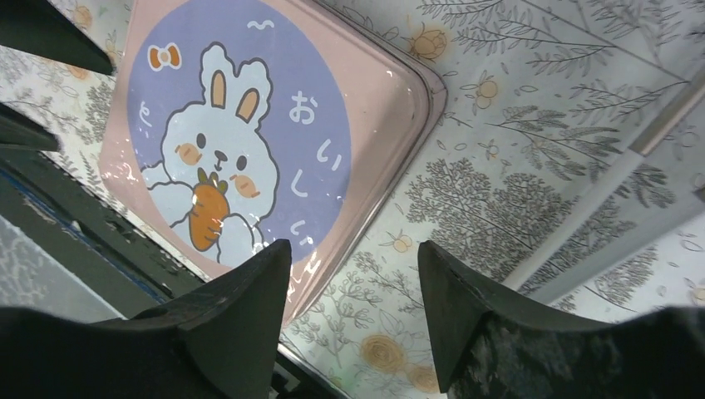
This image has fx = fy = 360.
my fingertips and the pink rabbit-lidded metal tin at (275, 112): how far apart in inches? 3.6
